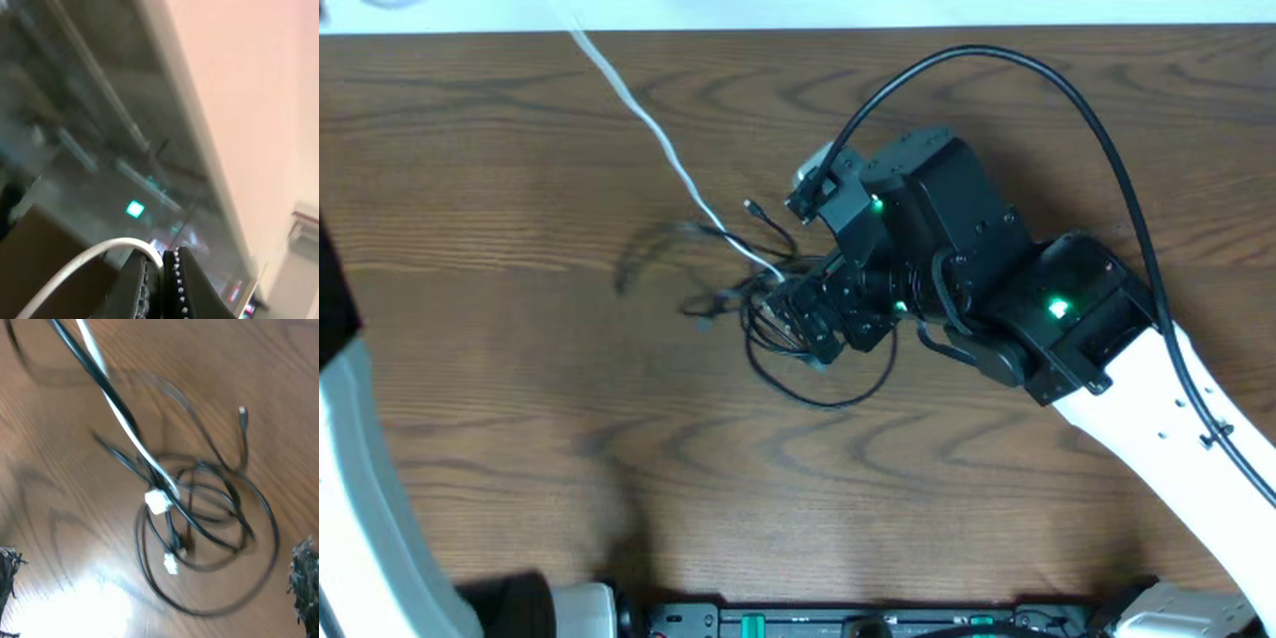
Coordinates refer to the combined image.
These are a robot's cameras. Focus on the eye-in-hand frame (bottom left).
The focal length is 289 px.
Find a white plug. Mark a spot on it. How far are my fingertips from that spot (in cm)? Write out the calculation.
Where the fingertips would meet: at (147, 582), depth ≈ 9.5 cm
White plug: at (158, 503), depth ≈ 39.2 cm
Ahead = object depth - fingertip depth = 39.2 - 9.5 = 29.7 cm
Right of the fingertips ≈ 1.4 cm
Down from the fingertips ≈ 0.1 cm
Straight-line distance = √(ahead² + right² + down²) = √(29.7² + 1.4² + 0.1²) = 29.7 cm
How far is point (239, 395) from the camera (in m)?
0.425
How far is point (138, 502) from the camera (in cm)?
40.4
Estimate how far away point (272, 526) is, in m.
0.369
